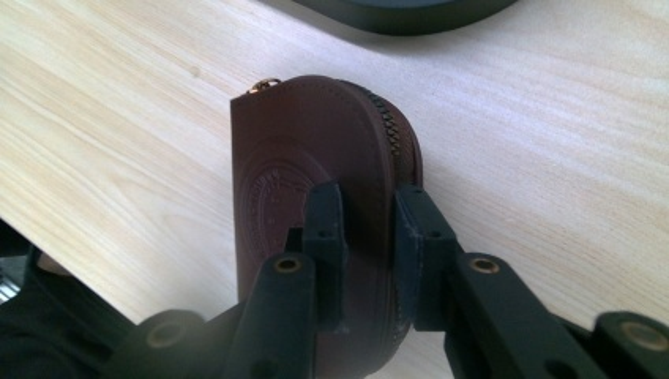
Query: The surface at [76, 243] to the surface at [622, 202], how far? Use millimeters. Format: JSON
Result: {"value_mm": 289}
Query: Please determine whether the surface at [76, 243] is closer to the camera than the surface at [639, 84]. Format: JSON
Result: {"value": false}
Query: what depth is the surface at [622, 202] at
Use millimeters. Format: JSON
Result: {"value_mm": 133}
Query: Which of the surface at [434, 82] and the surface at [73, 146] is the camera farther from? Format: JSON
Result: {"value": "surface at [73, 146]"}
